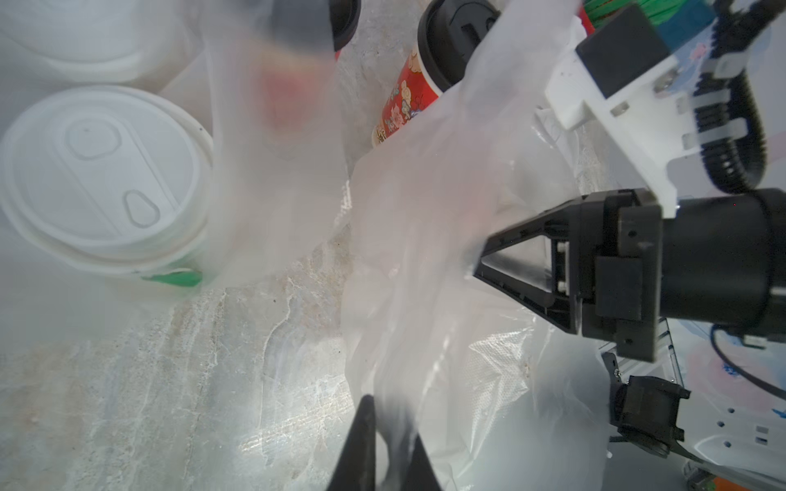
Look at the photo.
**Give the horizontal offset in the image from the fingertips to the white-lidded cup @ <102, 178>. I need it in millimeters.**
left: 128

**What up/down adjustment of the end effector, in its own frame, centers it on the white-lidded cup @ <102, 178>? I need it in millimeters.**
up: 59

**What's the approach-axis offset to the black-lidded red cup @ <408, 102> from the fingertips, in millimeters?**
238

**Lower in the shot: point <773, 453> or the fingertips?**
point <773, 453>

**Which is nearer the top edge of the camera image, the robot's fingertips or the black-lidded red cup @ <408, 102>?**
the black-lidded red cup @ <408, 102>

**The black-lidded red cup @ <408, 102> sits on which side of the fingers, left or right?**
right

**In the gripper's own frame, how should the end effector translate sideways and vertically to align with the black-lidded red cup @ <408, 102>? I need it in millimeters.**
right: 21 and up: 87

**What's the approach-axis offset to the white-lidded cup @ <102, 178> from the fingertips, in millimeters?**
62

